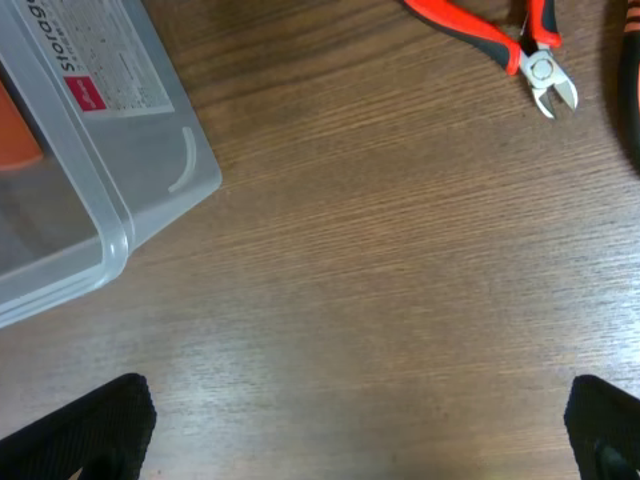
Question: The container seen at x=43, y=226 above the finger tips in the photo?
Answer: Yes

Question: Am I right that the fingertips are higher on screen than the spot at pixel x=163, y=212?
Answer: No

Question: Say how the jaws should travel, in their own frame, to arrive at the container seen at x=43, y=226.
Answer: Left by 20.1 cm, then down by 3.5 cm, then forward by 17.8 cm

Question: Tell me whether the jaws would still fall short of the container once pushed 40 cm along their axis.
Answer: No

